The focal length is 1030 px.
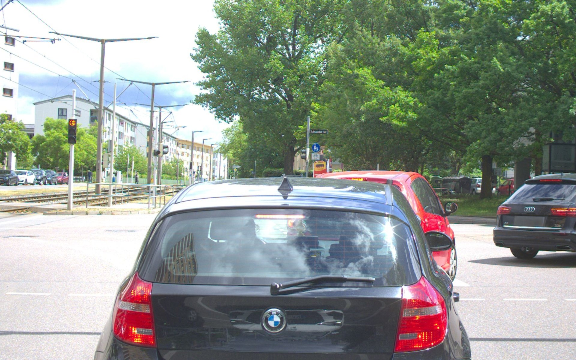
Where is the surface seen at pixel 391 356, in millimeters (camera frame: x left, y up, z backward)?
(-412, -702, -4027)

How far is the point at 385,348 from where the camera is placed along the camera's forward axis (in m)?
4.15

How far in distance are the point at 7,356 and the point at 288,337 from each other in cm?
450

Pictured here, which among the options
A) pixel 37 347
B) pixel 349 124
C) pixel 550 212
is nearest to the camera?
pixel 37 347

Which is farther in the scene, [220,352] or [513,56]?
[513,56]

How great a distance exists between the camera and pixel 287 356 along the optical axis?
4.09m

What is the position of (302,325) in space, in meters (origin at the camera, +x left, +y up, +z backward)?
(-0.07, -0.60, -4.13)

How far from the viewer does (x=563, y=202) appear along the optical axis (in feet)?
52.1

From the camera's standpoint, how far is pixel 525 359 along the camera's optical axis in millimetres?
8160

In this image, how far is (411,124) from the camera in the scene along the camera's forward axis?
4352 centimetres

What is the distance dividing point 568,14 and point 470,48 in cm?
951

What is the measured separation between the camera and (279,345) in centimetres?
408

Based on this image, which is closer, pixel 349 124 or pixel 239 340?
pixel 239 340

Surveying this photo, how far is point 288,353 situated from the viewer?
4098mm

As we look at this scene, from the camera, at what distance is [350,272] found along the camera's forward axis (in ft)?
15.6

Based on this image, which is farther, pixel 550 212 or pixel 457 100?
pixel 457 100

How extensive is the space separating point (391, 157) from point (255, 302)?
47.2 metres

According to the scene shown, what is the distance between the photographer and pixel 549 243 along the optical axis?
1592cm

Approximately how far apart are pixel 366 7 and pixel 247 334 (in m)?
76.3

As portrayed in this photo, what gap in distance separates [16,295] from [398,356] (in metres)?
8.28

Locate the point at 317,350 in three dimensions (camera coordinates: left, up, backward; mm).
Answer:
(-125, -687, -4094)

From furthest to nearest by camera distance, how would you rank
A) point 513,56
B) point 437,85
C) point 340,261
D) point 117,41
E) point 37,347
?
point 117,41
point 437,85
point 513,56
point 37,347
point 340,261

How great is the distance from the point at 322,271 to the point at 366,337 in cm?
58
